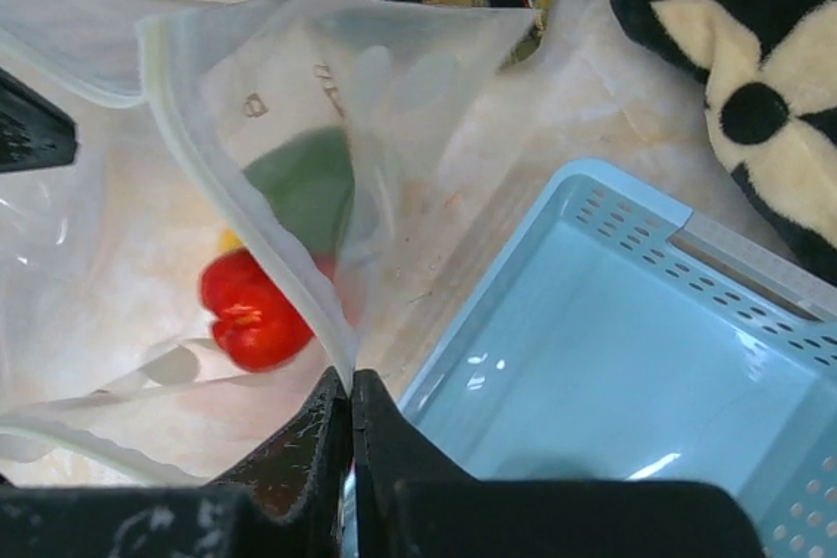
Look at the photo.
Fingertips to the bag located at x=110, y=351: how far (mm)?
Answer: About 332 millimetres straight-line.
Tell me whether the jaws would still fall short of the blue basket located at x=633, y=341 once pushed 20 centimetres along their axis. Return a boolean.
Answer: false
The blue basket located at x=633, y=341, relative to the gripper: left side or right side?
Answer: Hmm, right.
